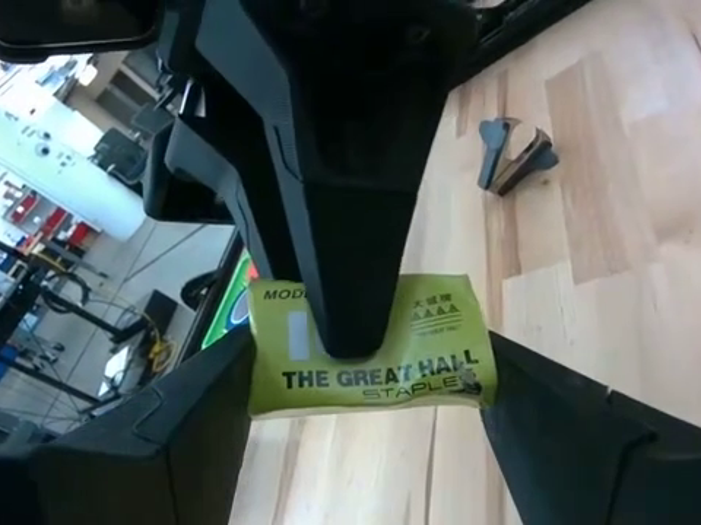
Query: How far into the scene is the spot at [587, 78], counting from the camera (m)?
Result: Looks like 0.373 m.
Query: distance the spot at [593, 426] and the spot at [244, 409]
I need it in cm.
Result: I get 6.0 cm.
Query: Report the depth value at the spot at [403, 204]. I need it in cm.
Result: I'd estimate 10.3 cm.
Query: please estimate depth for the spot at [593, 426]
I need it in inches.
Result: Looks like 2.6 in.
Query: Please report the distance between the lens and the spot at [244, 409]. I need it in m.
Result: It's roughly 0.091 m from the lens.
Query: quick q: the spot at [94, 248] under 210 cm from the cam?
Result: No
